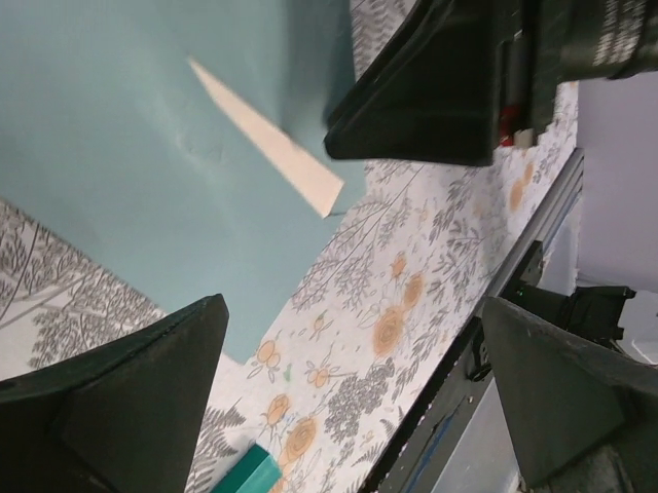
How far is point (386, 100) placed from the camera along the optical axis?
195 mm

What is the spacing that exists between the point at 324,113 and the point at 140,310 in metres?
0.140

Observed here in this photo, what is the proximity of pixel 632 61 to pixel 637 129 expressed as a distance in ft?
1.851

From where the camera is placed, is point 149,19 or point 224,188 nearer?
point 149,19

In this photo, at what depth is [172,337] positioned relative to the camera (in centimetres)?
10.8

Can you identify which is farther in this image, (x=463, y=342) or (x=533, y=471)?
(x=463, y=342)

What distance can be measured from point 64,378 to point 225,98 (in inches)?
5.96

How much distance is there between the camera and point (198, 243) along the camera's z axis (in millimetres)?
208

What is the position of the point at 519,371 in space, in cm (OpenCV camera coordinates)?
(5.0, 3.3, 11.2)

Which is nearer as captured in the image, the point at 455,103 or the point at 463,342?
the point at 455,103

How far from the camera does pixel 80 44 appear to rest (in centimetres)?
15.7

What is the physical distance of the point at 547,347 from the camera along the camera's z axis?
95 millimetres

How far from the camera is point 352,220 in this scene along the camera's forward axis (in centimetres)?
28.8

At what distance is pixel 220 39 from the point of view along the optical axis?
19.4 cm

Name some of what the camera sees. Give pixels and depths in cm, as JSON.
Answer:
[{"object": "envelope", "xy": [106, 154], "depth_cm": 17.1}]

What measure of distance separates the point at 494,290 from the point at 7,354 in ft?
1.544

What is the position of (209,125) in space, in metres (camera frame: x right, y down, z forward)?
(-0.052, -0.053, 0.199)

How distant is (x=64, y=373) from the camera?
3.29 inches
